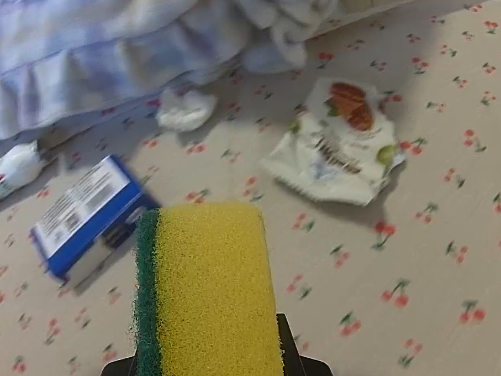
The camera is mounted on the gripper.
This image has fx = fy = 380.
What is the true length of the blue carton, not its size in pixels (centimeters)?
roughly 9.1 cm
Which is nearer to the camera, would you say: the blue carton or the cherry-print cloth?
the cherry-print cloth
